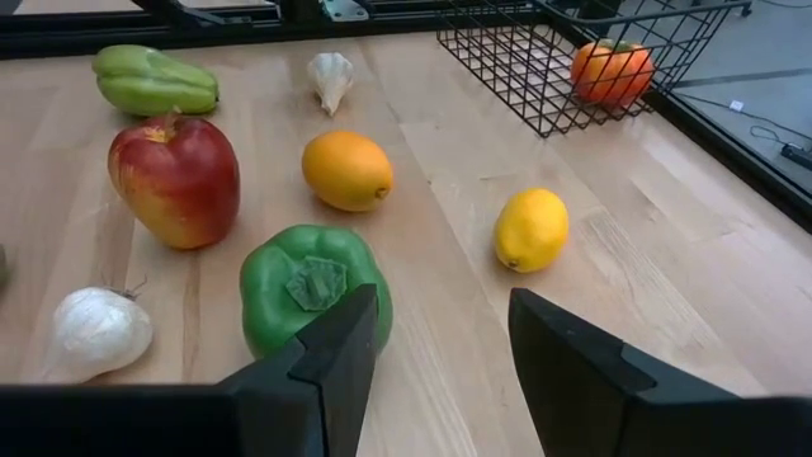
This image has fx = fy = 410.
Suppose a robot labels objects in order along a horizontal pass, and the yellow lemon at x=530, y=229 gets a later label than the green pepper at x=311, y=264. Did it start at the right or left? Answer: Left
Horizontally in the camera view, the space between the green pepper at x=311, y=264 and the yellow lemon lies on which side of the yellow lemon, left or right? Answer: Left
